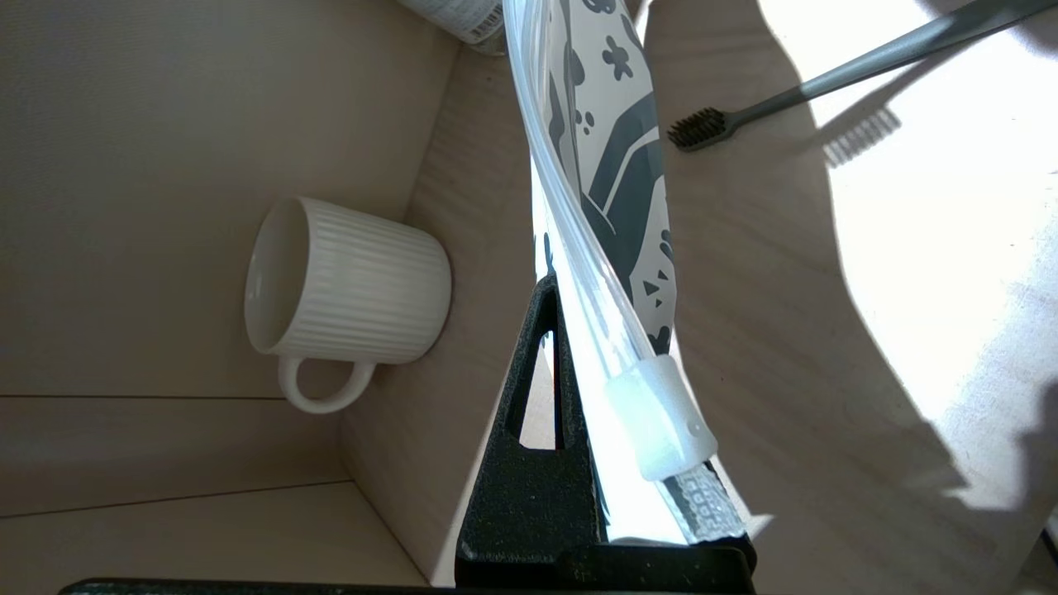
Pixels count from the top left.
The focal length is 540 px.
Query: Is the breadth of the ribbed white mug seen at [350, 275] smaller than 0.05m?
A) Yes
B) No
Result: B
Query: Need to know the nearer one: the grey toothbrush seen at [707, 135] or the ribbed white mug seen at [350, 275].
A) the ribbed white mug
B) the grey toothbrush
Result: B
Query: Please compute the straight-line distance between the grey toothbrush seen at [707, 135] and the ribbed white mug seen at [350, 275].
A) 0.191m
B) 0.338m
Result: A
